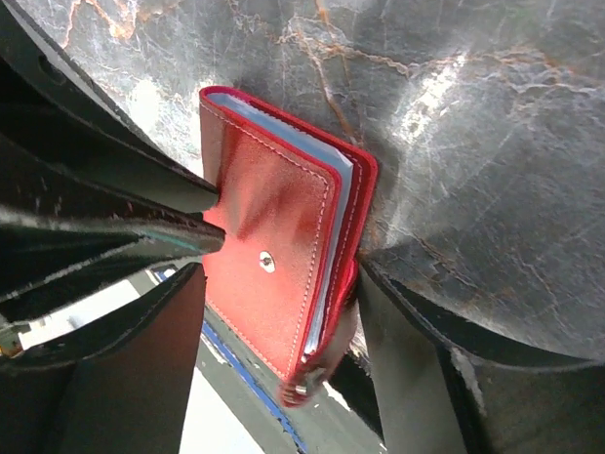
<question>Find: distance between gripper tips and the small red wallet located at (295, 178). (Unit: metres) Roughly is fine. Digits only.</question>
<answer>0.03</answer>
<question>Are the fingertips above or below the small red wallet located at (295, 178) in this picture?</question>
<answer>below</answer>
